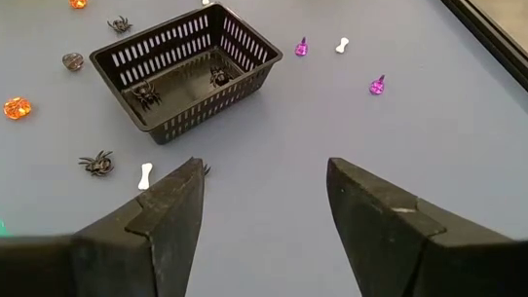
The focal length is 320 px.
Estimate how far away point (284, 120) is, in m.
0.33
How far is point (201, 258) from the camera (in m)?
0.25
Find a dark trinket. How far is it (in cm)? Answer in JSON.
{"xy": [119, 24], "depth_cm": 40.6}
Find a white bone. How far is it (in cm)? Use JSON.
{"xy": [147, 167], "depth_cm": 28.9}
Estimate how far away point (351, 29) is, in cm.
42.4
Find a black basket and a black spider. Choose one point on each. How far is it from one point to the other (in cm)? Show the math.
Black basket: pixel (169, 57), depth ≈ 35.2 cm
Black spider: pixel (99, 167), depth ≈ 28.8 cm
Gap across the image ≈ 12.2 cm
Depth gap = 35.2 − 28.8 = 6.4 cm
Total distance = √(gap across the image² + depth gap²) = √(12.2² + 6.4²) = 13.8 cm
